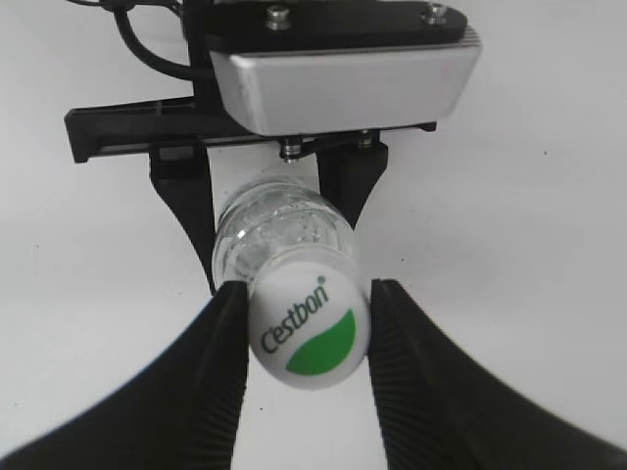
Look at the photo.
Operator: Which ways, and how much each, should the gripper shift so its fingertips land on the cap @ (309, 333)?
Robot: 0.001 m left; 0.000 m down; 0.006 m back
